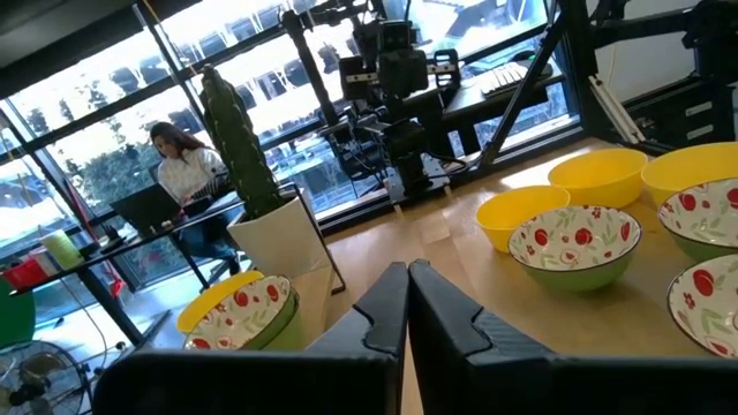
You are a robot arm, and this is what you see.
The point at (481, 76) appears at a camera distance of 139.9 cm.
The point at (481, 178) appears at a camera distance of 74.5 cm.
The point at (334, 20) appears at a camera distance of 129.4 cm.
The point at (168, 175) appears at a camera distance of 250.6 cm.
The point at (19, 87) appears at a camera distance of 294.9 cm.
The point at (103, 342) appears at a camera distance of 258.5 cm.
